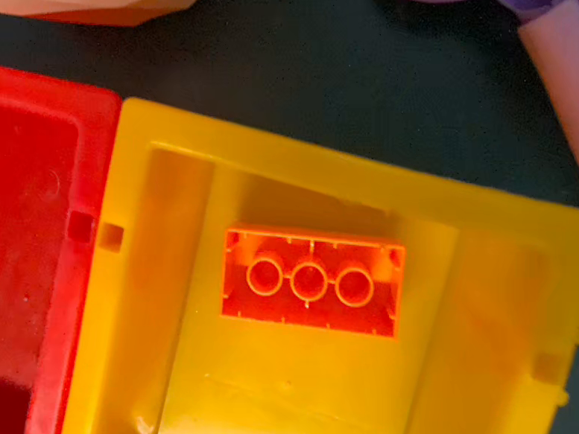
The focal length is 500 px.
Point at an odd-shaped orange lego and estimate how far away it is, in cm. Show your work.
Pixel: (305, 278)
Edges: (224, 266), (400, 290)
Size in pixels = sqrt((400 - 224)^2 + (290 - 266)^2) = 178 px
Physical size: about 6.0 cm
Depth = focal length * physical size / size in pixels = 500 * 6.0 / 178 = 16.9 cm
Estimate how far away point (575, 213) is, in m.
0.114
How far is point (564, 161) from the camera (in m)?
0.182
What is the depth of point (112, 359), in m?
0.138
